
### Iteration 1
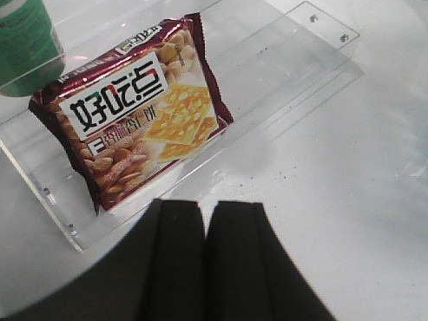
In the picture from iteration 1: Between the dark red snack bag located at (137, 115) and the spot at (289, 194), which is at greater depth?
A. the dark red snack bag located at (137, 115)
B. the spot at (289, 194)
B.
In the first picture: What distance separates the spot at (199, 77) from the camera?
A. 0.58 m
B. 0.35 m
B.

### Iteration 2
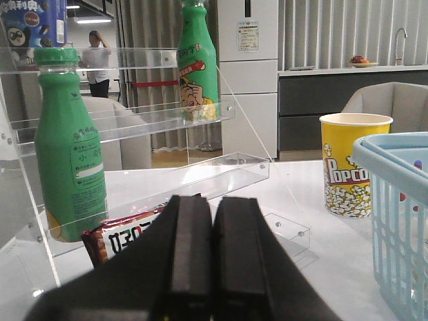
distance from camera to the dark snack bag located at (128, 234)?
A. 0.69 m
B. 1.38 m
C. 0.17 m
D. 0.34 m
D.
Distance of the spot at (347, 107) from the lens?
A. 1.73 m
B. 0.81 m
A.
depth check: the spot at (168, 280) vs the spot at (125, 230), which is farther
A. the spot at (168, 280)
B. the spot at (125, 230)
B.

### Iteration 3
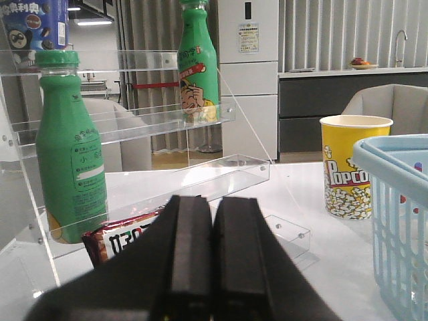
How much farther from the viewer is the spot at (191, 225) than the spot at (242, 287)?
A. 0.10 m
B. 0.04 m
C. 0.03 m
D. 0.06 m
C.
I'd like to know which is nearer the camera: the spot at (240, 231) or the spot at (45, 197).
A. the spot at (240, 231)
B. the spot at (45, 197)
A.
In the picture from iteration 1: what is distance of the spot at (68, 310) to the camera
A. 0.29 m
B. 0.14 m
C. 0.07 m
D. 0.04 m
C.
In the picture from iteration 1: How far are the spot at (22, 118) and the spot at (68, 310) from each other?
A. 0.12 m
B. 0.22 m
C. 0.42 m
C.
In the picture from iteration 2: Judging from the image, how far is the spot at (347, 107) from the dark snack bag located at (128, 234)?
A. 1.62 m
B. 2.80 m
A.
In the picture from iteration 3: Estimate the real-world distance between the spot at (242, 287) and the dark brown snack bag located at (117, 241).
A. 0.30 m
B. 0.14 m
A.
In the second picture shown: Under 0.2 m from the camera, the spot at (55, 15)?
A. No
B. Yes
A.
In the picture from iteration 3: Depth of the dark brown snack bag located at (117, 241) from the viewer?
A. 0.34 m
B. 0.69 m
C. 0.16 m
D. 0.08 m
A.
